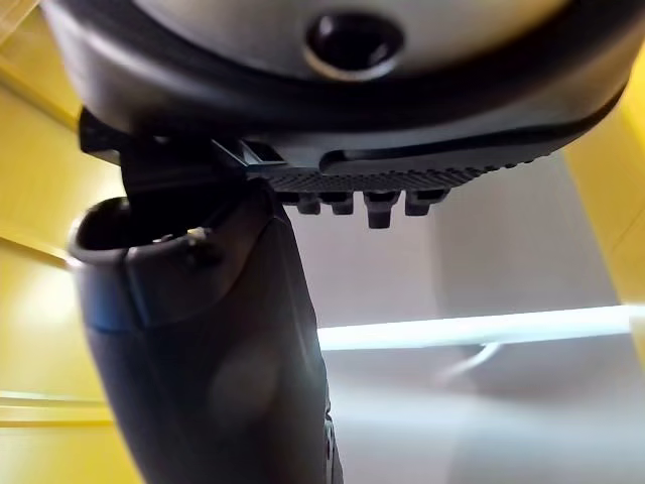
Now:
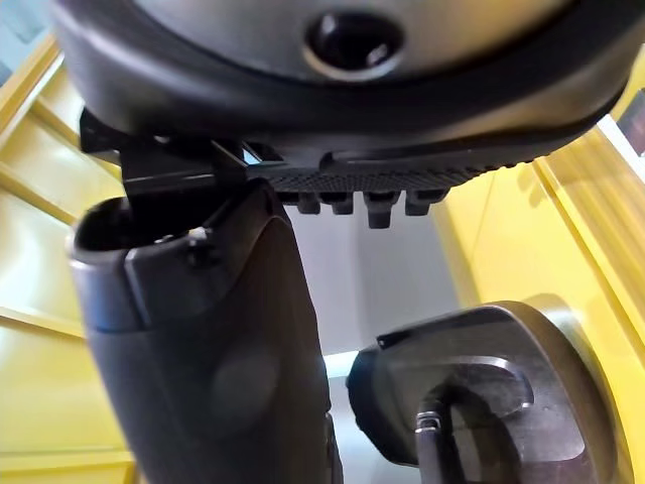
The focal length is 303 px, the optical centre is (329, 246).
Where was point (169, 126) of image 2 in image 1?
on the gripper
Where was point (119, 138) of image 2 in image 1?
on the gripper
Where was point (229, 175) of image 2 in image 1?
on the gripper
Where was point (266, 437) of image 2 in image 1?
on the gripper
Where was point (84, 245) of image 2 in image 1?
on the gripper
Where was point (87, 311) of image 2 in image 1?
on the gripper
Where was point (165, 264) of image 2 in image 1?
on the gripper
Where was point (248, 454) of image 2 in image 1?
on the gripper
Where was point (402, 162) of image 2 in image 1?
on the gripper
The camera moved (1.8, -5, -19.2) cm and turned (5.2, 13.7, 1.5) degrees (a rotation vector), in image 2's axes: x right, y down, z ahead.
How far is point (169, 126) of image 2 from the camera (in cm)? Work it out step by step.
Same point in image 1: it moves with the camera, so can't triangulate
Depth: about 5.7 cm
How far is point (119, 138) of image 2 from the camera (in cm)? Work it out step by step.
Same point in image 1: it moves with the camera, so can't triangulate
Depth: about 6.1 cm
